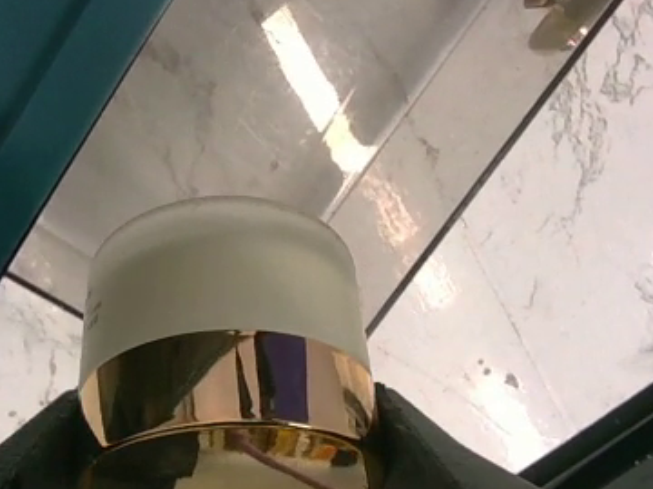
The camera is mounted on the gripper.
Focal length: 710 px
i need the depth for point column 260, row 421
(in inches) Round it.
The depth is 4 inches.
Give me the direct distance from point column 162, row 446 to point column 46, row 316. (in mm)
~165 millimetres
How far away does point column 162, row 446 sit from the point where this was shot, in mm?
The depth is 109 millimetres.
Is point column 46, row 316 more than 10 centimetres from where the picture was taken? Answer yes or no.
yes
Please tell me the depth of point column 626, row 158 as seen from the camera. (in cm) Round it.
Close to 31 centimetres.
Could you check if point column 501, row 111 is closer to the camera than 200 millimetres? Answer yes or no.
no
